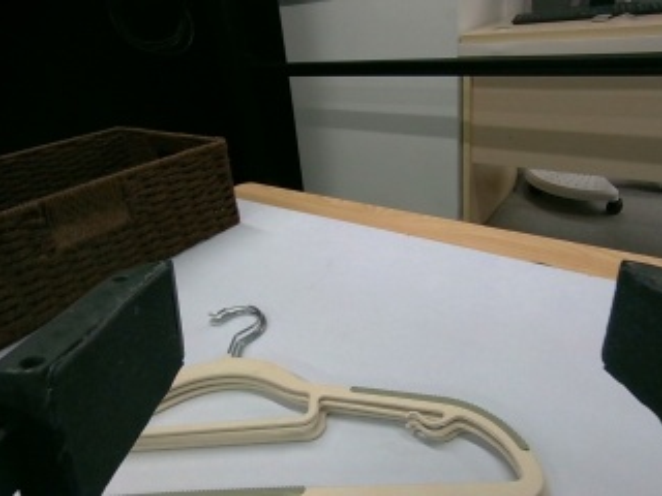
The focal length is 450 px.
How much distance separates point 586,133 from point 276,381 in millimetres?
1328

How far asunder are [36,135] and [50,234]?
867 mm

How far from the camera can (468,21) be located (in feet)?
4.505

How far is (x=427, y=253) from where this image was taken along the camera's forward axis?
1.624 feet

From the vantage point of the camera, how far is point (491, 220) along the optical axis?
1.821 meters

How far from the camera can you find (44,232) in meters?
0.440

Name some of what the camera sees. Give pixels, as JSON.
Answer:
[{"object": "hanger", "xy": [348, 408]}]

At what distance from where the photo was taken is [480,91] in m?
1.445

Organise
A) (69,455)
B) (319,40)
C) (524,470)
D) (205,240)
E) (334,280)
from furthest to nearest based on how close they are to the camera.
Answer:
(319,40) > (205,240) > (334,280) > (524,470) > (69,455)

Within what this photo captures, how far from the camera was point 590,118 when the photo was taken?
127.7cm

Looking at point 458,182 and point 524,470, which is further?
point 458,182

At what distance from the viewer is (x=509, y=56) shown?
1.041 meters

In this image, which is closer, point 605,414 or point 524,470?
point 524,470

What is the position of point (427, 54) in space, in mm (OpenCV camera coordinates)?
(299, -598, 1373)

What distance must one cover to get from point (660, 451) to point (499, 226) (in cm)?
159.6

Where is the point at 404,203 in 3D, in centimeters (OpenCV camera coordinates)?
(29.1, -17.5, 176.2)

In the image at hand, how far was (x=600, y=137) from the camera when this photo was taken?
128.3cm

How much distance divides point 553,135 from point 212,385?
53.46 inches
